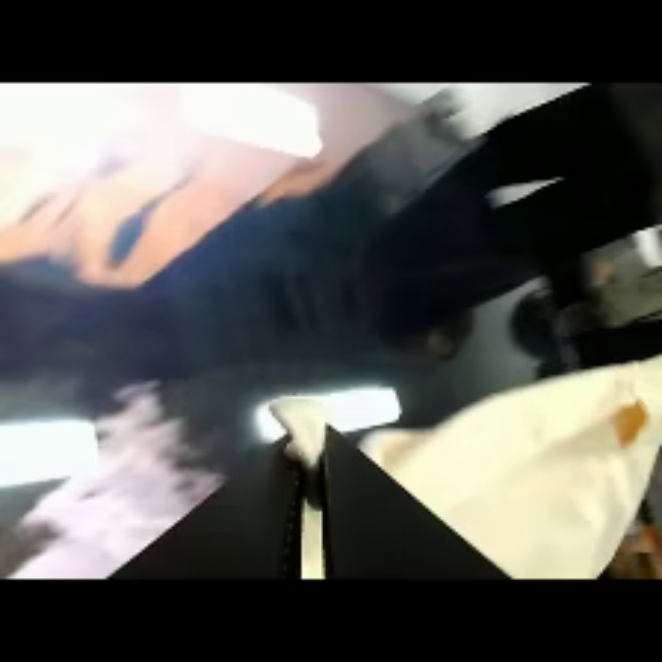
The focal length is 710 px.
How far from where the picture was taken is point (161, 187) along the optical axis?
589mm

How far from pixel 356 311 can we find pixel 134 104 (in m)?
0.293

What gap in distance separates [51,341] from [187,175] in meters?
0.221

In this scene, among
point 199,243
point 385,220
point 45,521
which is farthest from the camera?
point 385,220

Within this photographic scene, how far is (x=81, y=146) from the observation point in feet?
1.770

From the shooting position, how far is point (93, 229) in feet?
1.711

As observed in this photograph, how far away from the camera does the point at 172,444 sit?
0.504m

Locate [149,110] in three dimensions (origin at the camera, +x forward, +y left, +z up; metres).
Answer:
(0.608, 0.136, 0.198)

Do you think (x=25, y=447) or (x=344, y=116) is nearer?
(x=25, y=447)

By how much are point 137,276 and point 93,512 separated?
0.600ft

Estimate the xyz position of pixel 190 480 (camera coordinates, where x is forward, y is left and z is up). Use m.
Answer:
(0.504, 0.083, -0.098)

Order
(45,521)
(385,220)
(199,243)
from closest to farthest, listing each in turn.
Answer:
(45,521) → (199,243) → (385,220)

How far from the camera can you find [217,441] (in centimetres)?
53.0

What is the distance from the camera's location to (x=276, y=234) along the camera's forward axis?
26.93 inches

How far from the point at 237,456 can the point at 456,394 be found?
1.194 ft

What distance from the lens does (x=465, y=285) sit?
0.948m

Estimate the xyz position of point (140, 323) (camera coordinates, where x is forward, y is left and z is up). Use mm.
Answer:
(522, 123, 14)

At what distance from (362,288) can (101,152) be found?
1.024 feet

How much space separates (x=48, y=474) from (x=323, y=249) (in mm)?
394

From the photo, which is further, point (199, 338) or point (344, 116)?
point (344, 116)

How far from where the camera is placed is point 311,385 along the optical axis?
2.096 feet

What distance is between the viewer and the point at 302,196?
74.6 cm
